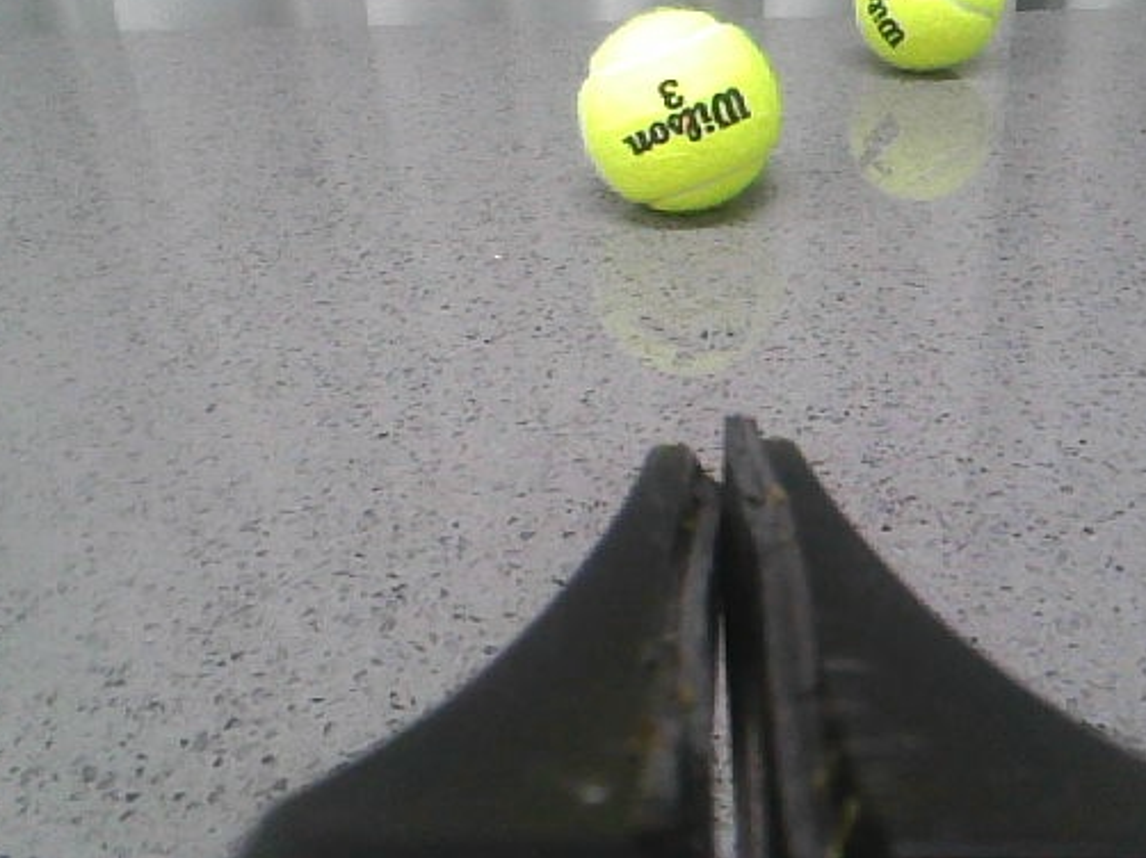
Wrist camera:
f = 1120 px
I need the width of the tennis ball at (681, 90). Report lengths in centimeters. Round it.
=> 6 centimeters
